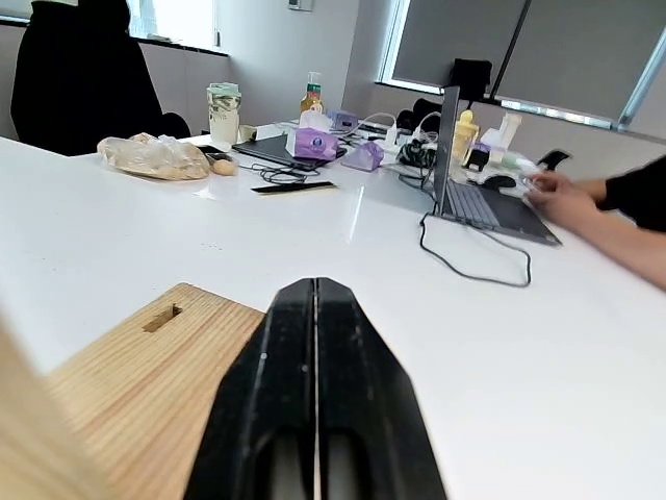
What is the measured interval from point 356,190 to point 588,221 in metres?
0.500

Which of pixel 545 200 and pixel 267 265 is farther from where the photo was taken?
pixel 545 200

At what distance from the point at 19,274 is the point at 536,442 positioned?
0.502 m

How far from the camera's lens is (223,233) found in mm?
460

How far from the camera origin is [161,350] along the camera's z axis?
9.40 inches

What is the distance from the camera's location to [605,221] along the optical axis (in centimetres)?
65.0

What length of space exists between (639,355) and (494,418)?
0.258m

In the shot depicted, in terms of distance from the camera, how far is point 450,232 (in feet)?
2.011

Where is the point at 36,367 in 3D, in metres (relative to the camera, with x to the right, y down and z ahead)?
(-0.216, 0.074, 0.235)

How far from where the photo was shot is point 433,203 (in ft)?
2.477

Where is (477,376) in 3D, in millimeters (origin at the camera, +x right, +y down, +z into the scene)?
(147, 104, 305)

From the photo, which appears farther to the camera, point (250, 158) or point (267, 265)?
point (250, 158)

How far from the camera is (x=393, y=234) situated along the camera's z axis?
56.0 cm

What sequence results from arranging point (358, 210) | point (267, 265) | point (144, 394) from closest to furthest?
1. point (144, 394)
2. point (267, 265)
3. point (358, 210)

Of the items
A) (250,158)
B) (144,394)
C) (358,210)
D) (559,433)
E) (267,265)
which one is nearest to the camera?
(144,394)

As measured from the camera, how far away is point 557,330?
0.393m

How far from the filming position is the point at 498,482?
22.2 centimetres

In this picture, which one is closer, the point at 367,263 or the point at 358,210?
the point at 367,263

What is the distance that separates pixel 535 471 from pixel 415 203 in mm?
586

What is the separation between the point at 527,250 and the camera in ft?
1.959

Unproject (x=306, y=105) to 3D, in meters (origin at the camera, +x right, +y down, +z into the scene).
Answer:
(-0.051, -0.469, 0.915)

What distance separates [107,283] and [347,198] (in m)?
0.479

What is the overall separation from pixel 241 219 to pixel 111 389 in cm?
34.4
